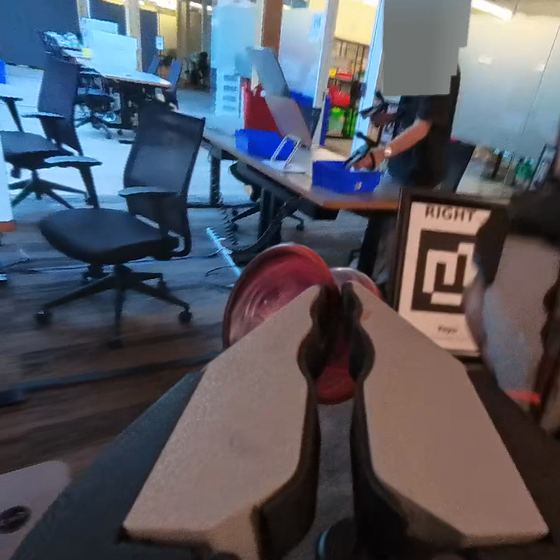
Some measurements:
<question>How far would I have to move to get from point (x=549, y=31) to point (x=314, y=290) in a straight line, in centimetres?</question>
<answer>400</answer>
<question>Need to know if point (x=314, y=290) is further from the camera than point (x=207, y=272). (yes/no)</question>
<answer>No</answer>
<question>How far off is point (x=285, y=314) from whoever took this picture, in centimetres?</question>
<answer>11</answer>
